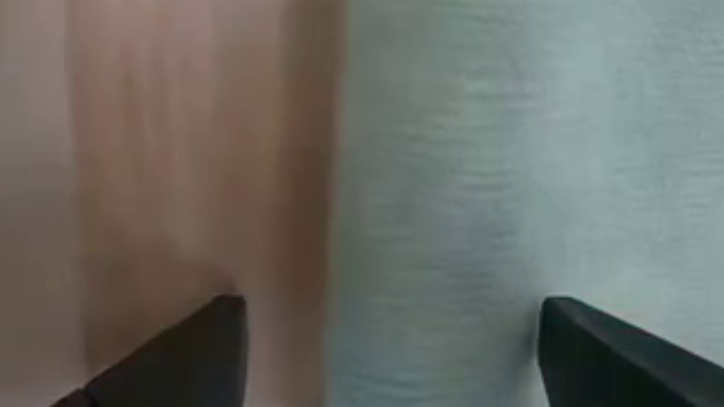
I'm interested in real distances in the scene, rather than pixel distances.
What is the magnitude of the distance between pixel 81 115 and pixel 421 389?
2.59 inches

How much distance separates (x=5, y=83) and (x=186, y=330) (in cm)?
3.6

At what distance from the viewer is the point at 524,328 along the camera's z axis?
123mm

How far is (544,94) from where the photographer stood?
11.5cm

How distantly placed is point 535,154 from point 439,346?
0.110 ft

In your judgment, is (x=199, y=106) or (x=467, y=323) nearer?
(x=199, y=106)

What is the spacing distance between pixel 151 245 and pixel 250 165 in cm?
1.7

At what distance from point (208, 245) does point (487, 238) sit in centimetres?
4.3

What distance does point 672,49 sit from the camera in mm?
128

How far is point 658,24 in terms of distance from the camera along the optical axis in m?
0.126

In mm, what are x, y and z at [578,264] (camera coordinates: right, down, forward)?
(37, 10, 129)

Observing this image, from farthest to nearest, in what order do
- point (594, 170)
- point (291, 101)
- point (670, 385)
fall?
point (594, 170) → point (291, 101) → point (670, 385)

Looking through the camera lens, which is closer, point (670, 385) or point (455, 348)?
point (670, 385)

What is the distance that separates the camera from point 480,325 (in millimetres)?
119

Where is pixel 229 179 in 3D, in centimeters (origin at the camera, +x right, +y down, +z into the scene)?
(-1.8, -0.3, 10.0)

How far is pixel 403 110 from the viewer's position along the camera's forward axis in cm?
10.6

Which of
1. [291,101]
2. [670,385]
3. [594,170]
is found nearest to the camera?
[670,385]

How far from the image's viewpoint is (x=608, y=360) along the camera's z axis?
0.283ft

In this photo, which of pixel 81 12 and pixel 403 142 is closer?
pixel 81 12

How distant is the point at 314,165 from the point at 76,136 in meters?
0.033

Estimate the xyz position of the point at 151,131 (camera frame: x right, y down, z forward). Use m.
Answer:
(-0.027, -0.009, 0.094)

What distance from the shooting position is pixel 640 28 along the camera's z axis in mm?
124

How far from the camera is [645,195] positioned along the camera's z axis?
13.4 cm
